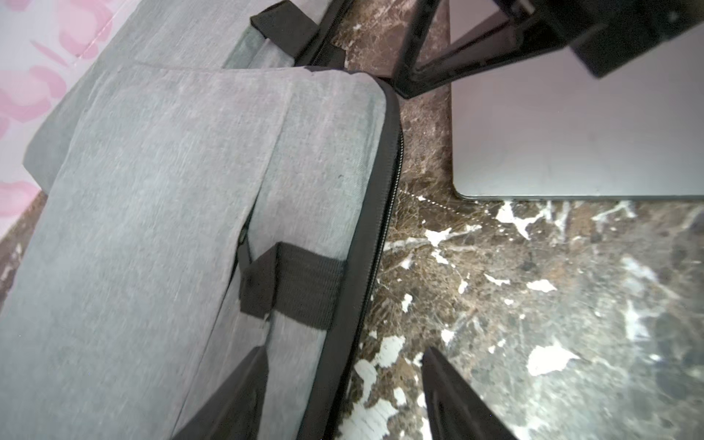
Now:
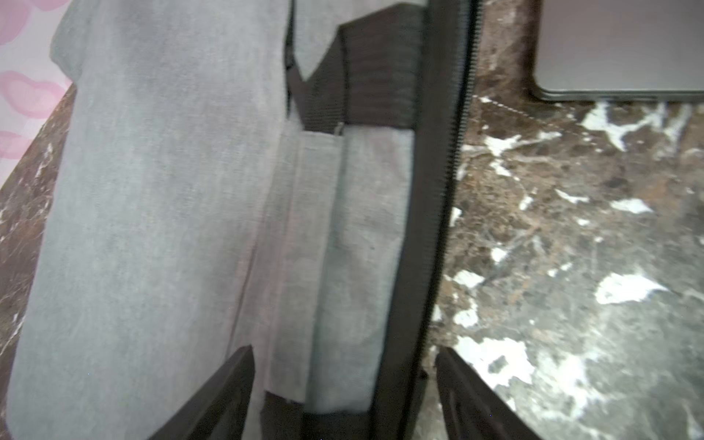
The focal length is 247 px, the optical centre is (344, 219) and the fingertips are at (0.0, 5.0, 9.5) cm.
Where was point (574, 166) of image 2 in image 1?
[495, 253]
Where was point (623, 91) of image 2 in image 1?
[519, 196]
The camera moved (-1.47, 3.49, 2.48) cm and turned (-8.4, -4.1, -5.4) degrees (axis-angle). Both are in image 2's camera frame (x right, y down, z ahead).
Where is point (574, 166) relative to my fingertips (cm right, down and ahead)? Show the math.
In image 1: (495, 253)
Lens distortion: small, but non-square pixels can throw off triangulation
Depth by eye ≈ 13.5 cm
Right of the camera ≈ 12.6 cm
Down from the camera ≈ -2.7 cm
From the fingertips = (right, down, depth) − fingertips = (12.6, -2.7, 13.5) − (0.0, 5.0, 9.5) = (12.6, -7.7, 4.0) cm
Between the fingers? no
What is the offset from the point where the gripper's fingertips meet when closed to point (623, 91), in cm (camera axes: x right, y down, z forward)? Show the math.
In image 1: (519, 196)
Lens distortion: small
Without the rotation = (519, 196) rotated by (8.4, 4.1, 5.4) degrees = (554, 175)
Shift in y = 175 − 91 = 84 px
Pixels from centre = 175 − 219 = -44 px
Depth = (focal length × move down − pixels from centre × move ahead) ÷ shift = (247 × 3.49 − (-44) × 2.48) ÷ 84 = (862.03 − (-109.12)) ÷ 84 = 971.15 ÷ 84 = 11.6 cm
Right of the camera ≈ 13.2 cm
Down from the camera ≈ -5.7 cm
From the fingertips = (right, down, depth) − fingertips = (13.2, -5.7, 11.6) − (0.0, 5.0, 9.5) = (13.2, -10.7, 2.1) cm
Between the fingers? no
